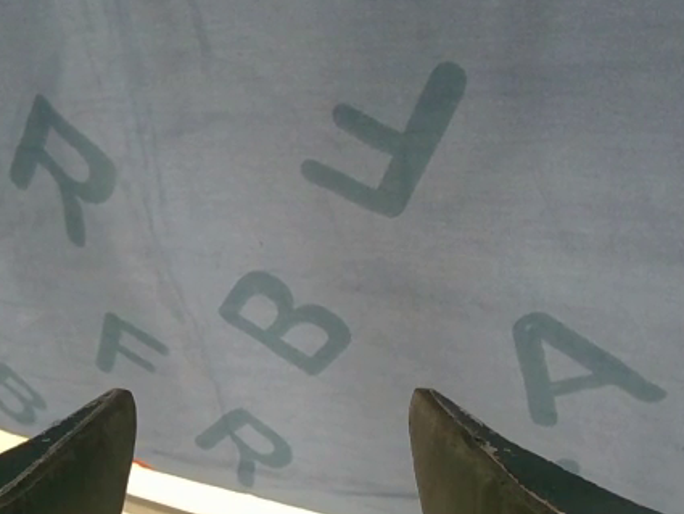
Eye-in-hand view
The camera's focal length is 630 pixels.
The distance from the camera to the spot at pixel [454, 7] is eighteen centimetres.
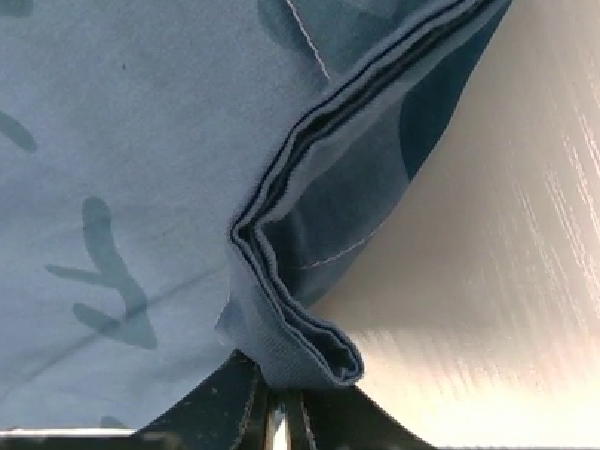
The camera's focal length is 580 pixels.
The distance from the camera to the spot at pixel [222, 236] is fourteen centimetres.
